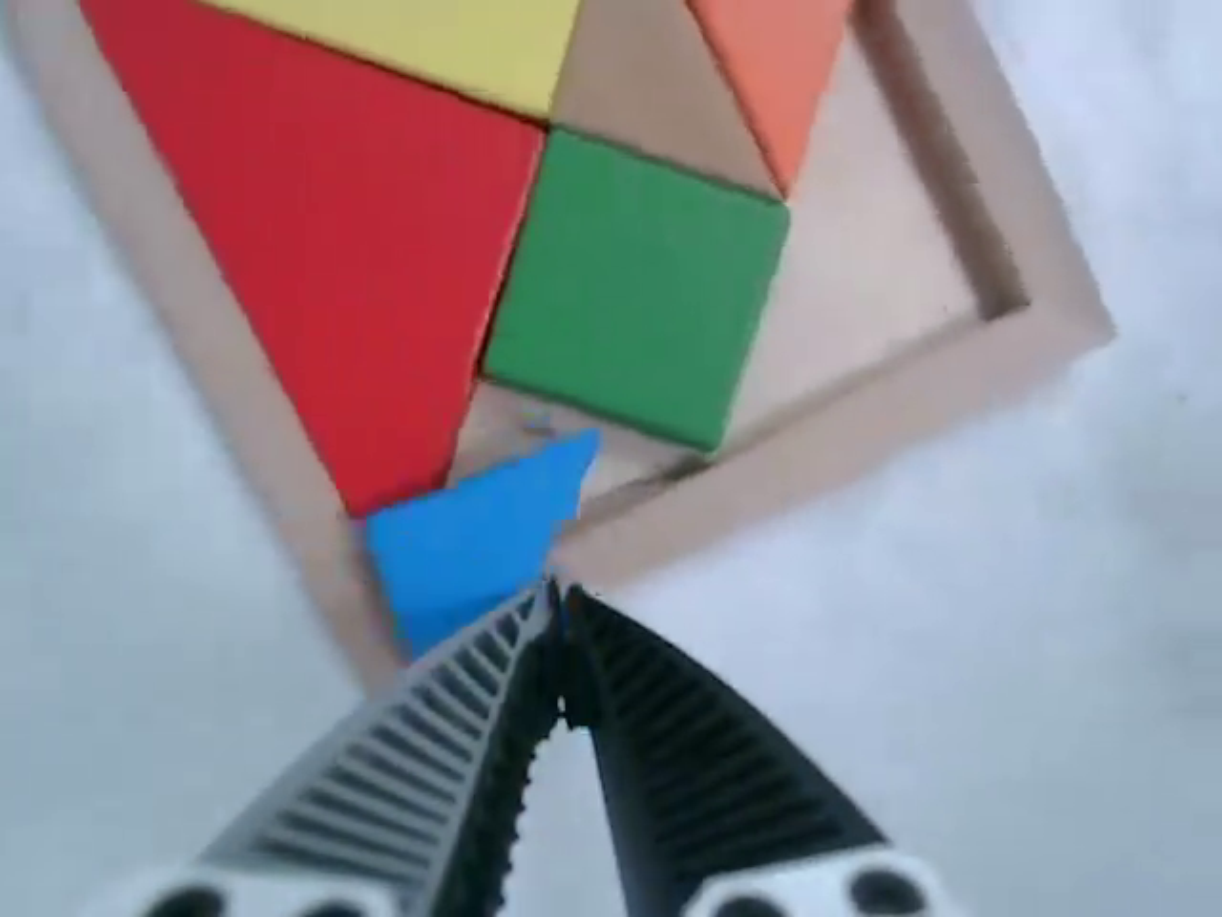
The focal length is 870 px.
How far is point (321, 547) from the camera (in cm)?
12.2
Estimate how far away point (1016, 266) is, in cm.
12.0
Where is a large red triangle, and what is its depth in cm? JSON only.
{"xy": [327, 230], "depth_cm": 11.5}
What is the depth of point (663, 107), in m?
0.116
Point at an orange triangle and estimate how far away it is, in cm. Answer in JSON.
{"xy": [774, 58], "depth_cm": 11.5}
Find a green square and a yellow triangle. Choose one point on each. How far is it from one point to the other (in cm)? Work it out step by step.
Green square: at (634, 287), depth ≈ 11.7 cm
Yellow triangle: at (430, 39), depth ≈ 11.2 cm
Difference across the image ≈ 4.1 cm
Depth difference = 11.7 − 11.2 = 0.5 cm
Straight-line distance = √(difference across the image² + depth difference²) = √(4.1² + 0.5²) = 4.1 cm
